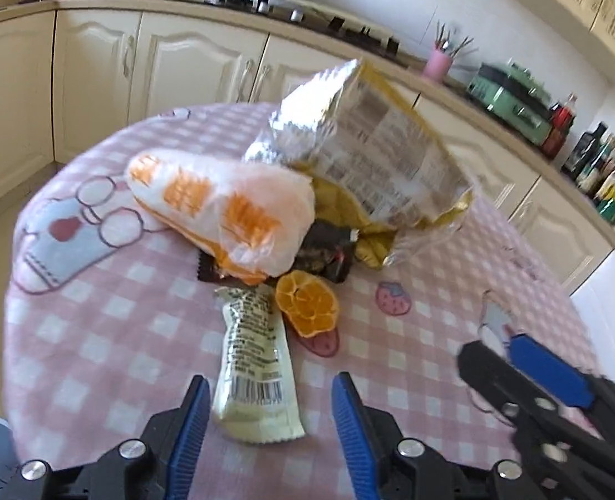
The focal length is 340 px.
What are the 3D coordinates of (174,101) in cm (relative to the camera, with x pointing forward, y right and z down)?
(91.7, -38.5, -46.3)

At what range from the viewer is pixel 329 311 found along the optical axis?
6.69 inches

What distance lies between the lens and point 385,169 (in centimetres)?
22.3

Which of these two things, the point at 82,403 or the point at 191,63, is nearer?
the point at 82,403

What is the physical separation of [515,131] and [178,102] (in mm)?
1007

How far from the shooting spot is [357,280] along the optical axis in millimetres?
216

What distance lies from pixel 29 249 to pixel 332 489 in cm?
19.2

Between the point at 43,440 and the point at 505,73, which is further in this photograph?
the point at 505,73

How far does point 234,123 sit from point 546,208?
3.040 feet

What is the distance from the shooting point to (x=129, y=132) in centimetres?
25.8

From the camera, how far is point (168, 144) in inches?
10.27

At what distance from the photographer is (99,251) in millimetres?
158

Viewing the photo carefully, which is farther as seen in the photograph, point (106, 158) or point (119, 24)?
point (119, 24)

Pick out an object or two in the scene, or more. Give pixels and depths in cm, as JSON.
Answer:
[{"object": "cream wrapper", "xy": [255, 376], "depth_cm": 13.7}, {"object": "orange peel", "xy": [308, 307], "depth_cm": 16.7}, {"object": "pink checked cloth", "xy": [99, 348], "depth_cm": 12.1}, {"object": "orange-and-white plastic bag", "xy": [222, 209], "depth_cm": 14.8}, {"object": "dark wrapper", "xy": [322, 254], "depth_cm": 19.2}]

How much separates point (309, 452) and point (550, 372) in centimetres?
13.3

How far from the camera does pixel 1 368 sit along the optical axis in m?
0.59

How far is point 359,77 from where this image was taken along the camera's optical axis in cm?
20.6

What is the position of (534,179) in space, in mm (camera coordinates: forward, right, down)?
(798, 638, -219)
